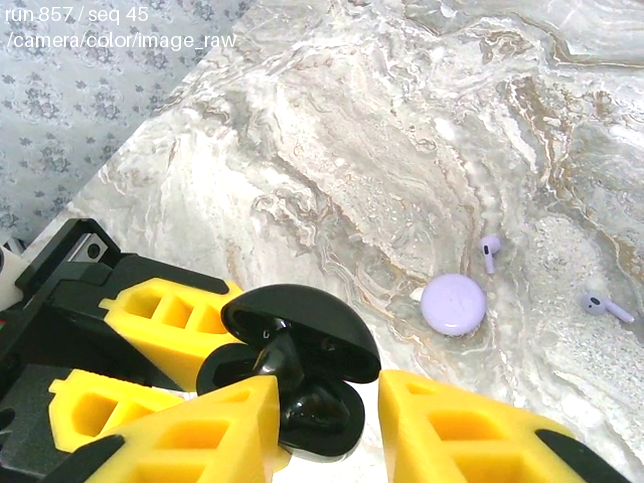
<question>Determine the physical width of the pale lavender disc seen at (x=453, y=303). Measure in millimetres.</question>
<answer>49</answer>
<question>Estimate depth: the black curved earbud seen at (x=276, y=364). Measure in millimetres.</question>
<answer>99</answer>
